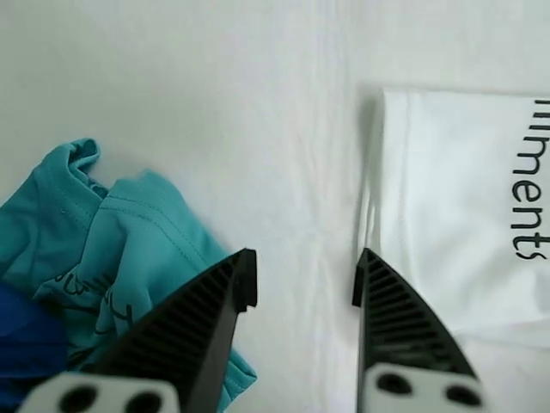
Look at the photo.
Tell me which of the spot at 345,53 and the spot at 298,397 sits nearer to the lens.
spot at 345,53
Tell me which of the spot at 175,243 and the spot at 310,364 sits nearer to the lens.
spot at 175,243
Camera distance of the spot at 527,347? Report lengths in cm. Just the number.
22.1
What is the distance between the camera and the spot at 192,156? Report lengths in cm. Just the number.
21.7
Estimate the distance that separates the spot at 527,347 and the spot at 175,243. Report lengths in cm. Just the number.
20.5
